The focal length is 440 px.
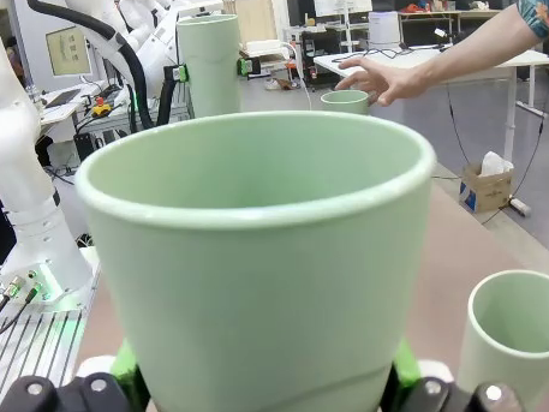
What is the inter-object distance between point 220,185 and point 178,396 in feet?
0.205

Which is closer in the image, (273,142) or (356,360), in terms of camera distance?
(356,360)

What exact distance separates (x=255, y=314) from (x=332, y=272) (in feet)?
0.047

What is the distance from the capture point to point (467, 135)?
3.316 m

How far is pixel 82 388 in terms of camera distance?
0.092m

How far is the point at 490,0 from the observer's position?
18.091 ft

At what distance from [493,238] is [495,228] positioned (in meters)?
1.805

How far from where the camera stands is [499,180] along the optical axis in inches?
87.27

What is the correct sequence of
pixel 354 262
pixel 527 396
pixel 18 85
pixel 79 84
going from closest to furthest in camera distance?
pixel 354 262
pixel 527 396
pixel 18 85
pixel 79 84

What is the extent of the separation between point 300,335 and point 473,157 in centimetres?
324.6

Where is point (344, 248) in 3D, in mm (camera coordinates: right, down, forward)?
(11, 7, 67)

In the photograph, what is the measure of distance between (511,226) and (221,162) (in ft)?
8.020

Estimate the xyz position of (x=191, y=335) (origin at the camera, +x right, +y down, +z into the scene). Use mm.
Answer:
(-14, 23, 74)

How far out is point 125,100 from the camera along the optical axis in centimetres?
218.7

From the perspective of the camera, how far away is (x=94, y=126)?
2132 mm

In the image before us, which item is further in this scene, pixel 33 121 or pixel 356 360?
pixel 33 121

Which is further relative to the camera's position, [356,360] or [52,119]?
[52,119]

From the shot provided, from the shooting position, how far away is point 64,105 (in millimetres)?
2389

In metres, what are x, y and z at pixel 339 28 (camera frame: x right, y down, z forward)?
(0.814, -2.138, 4.892)

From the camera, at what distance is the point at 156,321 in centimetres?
7.5

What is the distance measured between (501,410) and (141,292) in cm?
8.5

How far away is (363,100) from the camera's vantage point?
747 mm

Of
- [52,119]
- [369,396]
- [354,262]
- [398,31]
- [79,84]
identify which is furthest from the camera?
[398,31]
